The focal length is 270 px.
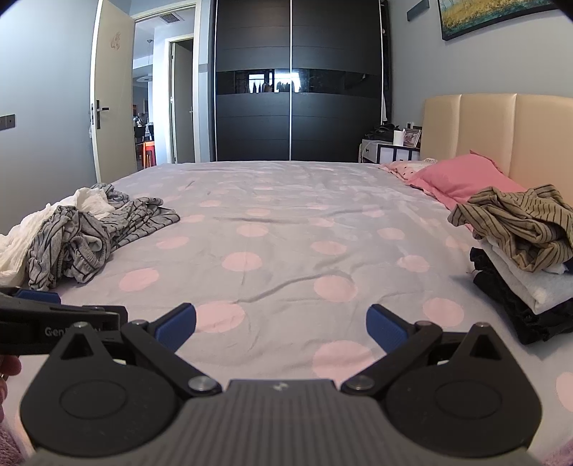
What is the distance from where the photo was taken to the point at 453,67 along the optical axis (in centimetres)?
118.6

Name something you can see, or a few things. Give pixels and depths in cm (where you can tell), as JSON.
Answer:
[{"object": "dark wardrobe", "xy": [297, 90], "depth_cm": 227.7}, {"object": "crumpled olive striped shirt", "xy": [519, 222]}, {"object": "grey striped garment", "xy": [79, 239], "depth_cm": 39.5}, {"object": "open door", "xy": [110, 94], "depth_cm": 176.8}]

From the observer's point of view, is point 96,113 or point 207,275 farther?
point 96,113

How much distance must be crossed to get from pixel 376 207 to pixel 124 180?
4.173 feet

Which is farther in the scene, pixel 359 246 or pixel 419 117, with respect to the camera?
pixel 419 117

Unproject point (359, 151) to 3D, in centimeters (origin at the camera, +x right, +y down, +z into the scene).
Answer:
(72.8, -85.5, 238.4)

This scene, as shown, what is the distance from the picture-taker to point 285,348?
0.976 ft

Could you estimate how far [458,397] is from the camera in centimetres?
4.4

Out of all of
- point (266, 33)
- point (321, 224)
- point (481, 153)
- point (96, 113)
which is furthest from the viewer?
point (266, 33)

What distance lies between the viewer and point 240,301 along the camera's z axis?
37.8 centimetres

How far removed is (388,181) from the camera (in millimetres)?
1171

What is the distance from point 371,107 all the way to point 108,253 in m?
2.591

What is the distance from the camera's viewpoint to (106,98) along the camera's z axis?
1731 millimetres

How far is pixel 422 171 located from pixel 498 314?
0.890m

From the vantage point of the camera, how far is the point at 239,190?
963mm

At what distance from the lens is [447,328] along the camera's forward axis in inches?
12.37

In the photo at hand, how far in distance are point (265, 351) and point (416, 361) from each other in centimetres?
25.5

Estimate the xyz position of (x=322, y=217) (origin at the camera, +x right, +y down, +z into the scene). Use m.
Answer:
(0.103, -0.064, 0.706)
